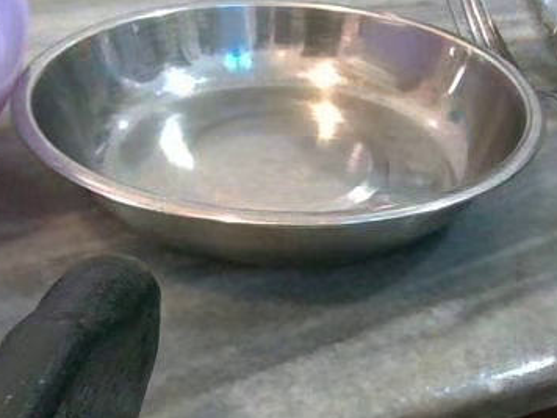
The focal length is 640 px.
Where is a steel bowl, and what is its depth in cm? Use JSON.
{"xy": [251, 132], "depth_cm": 22.6}
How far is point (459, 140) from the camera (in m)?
0.218
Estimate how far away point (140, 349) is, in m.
0.089
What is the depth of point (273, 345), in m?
0.152
